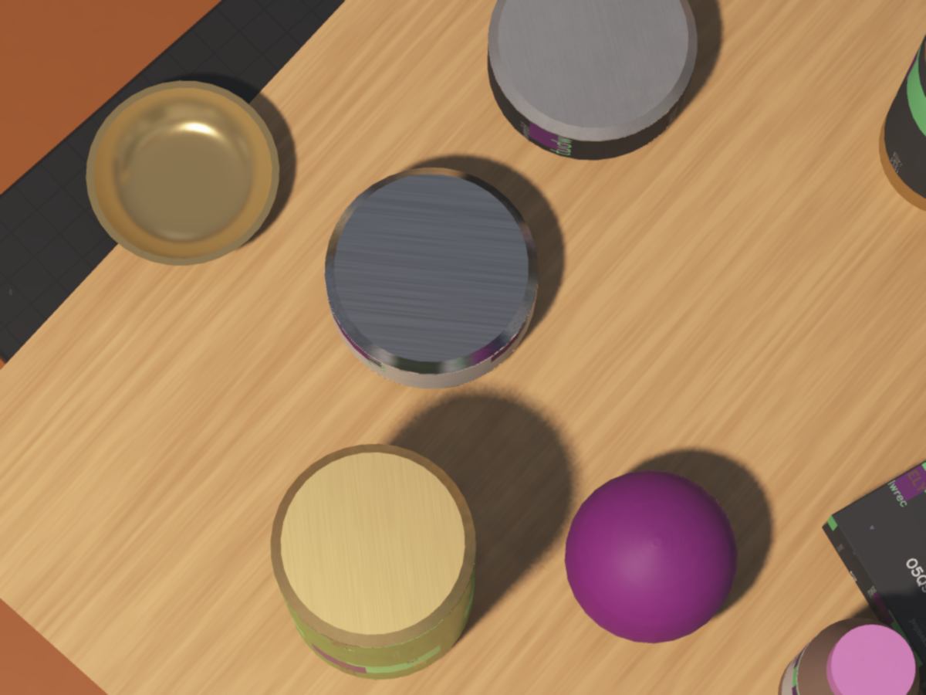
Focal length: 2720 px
Could you estimate how far the point at column 856, row 611 is from the camera? The camera is 42.5 in from the point at column 856, row 611.
Would you say the bowl at pixel column 182, row 173 sits under 80 in away from the camera? Yes.
The ball at pixel column 650, row 556 and the point at column 39, row 691: which of them is farther from the lens? That's the point at column 39, row 691.
Camera-to-can at pixel column 431, row 277 range? Around 42.3 in.
Judging from the image, how far is the point at column 856, row 611 from the point at column 403, row 205? Roughly 9.5 in.
What's the z-distance of the point at column 613, row 631 from the camera? Maybe 40.9 in.
From this vantage point, how far off is the point at column 627, row 608? 40.3 in, roughly.
Work out how far the point at column 841, row 176 is from the camera's viewpoint. The camera is 44.1 in from the point at column 841, row 176.
